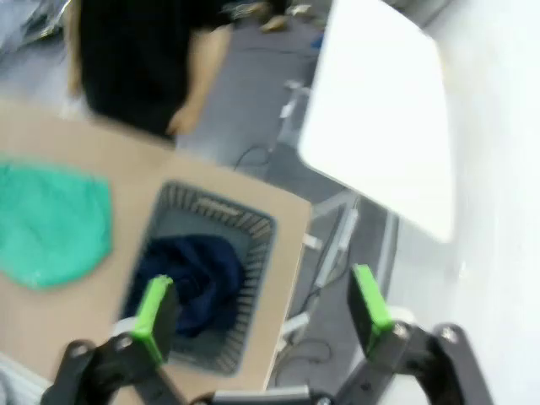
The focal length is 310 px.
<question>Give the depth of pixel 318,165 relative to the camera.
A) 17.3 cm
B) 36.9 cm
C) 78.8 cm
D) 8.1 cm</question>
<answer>C</answer>
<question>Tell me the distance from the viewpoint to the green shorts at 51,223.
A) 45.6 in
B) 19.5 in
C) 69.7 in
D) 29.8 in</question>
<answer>B</answer>
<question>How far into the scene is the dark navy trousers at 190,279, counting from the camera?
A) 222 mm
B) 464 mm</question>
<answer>B</answer>
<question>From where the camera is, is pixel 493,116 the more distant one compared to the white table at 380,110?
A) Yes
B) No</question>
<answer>A</answer>
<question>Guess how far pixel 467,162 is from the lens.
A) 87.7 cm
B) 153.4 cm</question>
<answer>B</answer>
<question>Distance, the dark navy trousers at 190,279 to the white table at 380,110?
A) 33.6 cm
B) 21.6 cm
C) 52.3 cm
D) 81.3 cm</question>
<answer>D</answer>
